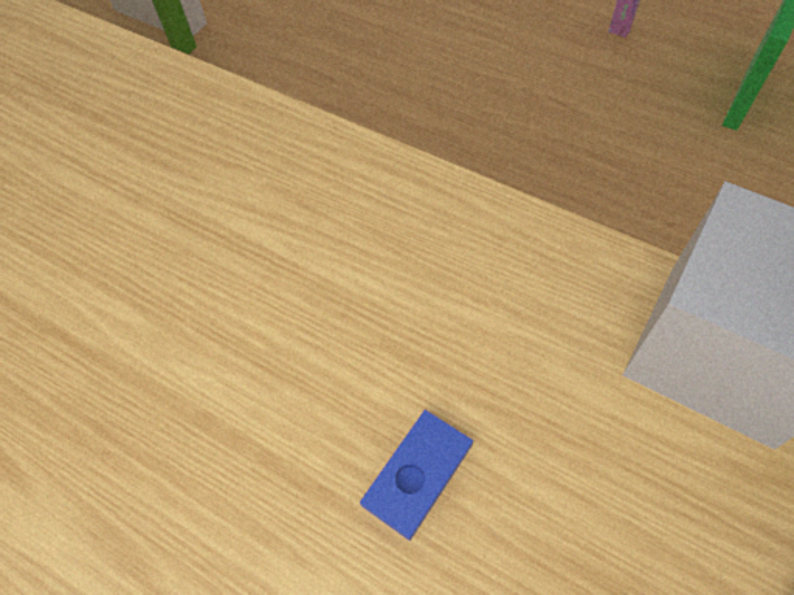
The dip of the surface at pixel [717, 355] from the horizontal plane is 90°.
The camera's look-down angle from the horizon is 60°.
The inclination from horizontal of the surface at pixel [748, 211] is 0°.
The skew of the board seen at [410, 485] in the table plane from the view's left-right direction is 55°.
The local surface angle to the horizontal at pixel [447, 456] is 0°.
